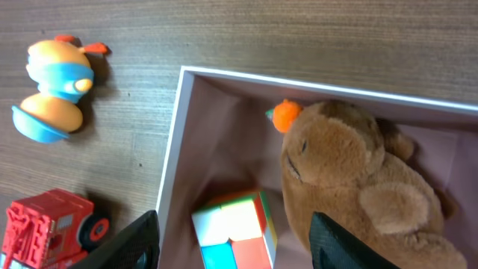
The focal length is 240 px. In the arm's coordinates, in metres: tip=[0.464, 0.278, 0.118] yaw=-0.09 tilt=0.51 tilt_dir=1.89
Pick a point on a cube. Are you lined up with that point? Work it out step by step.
Cube: pixel (235, 229)
Where the gripper would land: (267, 177)
Offset right in the picture ≈ -0.018 m
Offset up in the picture ≈ -0.031 m
Picture right, in the arm's axes = (cos(yaw), sin(yaw)) = (cos(-0.09), sin(-0.09)) = (0.996, -0.090)
Picture up, in the arm's axes = (-sin(yaw), cos(yaw)) = (0.090, 0.996)
Move = offset right · picture right + offset up · picture up = -0.018 · (0.996, -0.090) + (-0.031) · (0.090, 0.996) = (-0.021, -0.029) m
New position = tip + move = (0.464, 0.278) + (-0.021, -0.029) = (0.443, 0.249) m
Length of the move = √((-0.021)² + (-0.029)²) = 0.036 m
Lined up (within 0.02 m)? 0.036 ≥ 0.02, so no
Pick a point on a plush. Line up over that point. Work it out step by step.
Plush: pixel (351, 186)
Where the gripper would land: (267, 177)
Offset right in the picture ≈ 0.054 m
Offset up in the picture ≈ 0.007 m, after correcting for the viewing angle (in raw pixels, the point is below the landing spot)
Picture right, in the arm's axes = (cos(yaw), sin(yaw)) = (cos(-0.09), sin(-0.09)) = (0.996, -0.090)
Picture up, in the arm's axes = (-sin(yaw), cos(yaw)) = (0.090, 0.996)
Move = offset right · picture right + offset up · picture up = 0.054 · (0.996, -0.090) + 0.007 · (0.090, 0.996) = (0.054, 0.002) m
New position = tip + move = (0.464, 0.278) + (0.054, 0.002) = (0.518, 0.280) m
Length of the move = √(0.054² + 0.002²) = 0.054 m
Lined up already (within 0.02 m)? 0.054 ≥ 0.02, so no
